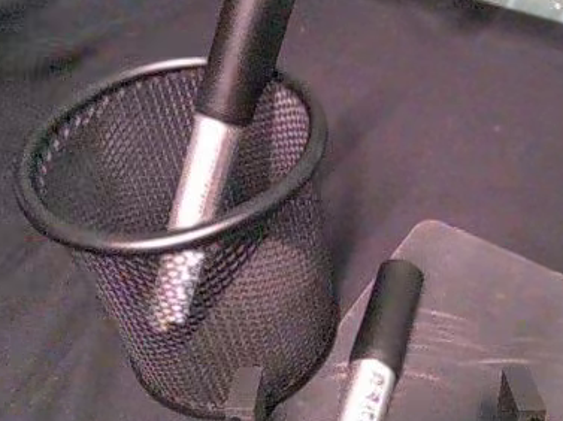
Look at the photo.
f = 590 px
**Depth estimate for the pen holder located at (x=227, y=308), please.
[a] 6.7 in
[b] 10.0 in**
a

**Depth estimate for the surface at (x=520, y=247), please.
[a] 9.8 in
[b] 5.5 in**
a

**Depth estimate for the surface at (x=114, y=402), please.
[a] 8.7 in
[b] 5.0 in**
a

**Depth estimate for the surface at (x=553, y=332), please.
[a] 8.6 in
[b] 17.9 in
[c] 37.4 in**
a

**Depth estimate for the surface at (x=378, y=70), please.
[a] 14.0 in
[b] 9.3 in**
a

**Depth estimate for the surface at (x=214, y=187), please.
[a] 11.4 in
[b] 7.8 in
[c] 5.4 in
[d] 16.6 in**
b

